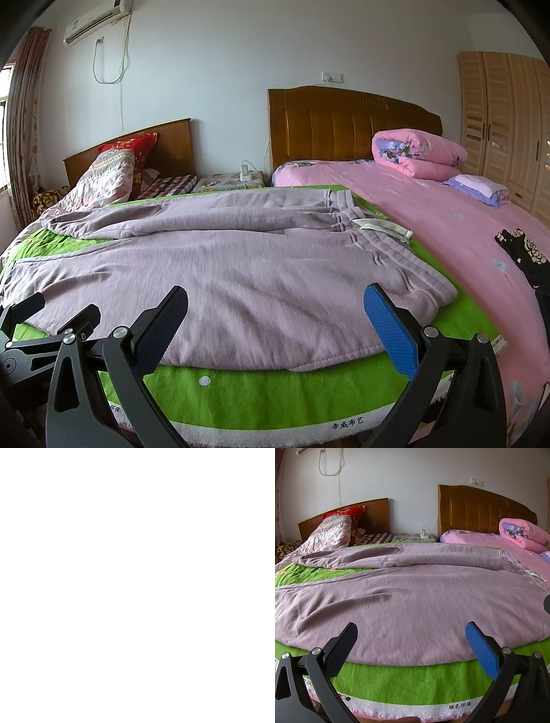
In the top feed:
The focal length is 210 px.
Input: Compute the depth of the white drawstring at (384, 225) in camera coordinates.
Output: 32.2 cm
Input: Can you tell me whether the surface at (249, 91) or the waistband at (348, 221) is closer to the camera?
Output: The waistband at (348, 221)
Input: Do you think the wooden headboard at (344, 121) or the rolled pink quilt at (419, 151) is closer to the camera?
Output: The rolled pink quilt
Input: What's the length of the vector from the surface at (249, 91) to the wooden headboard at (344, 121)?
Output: 76.2 cm
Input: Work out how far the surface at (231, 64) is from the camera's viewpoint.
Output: 127.5 cm
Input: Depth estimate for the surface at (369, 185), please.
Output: 93.0 cm
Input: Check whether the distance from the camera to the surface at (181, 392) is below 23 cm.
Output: Yes
